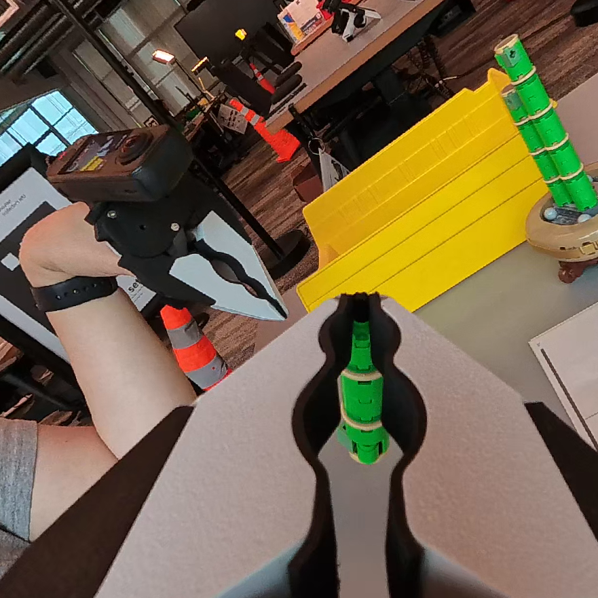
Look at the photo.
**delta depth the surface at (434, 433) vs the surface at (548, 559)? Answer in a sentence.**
That's about 0.022 m.

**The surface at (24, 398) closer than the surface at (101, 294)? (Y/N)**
N

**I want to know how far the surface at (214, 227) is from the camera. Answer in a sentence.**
The camera is 0.440 m from the surface at (214, 227).

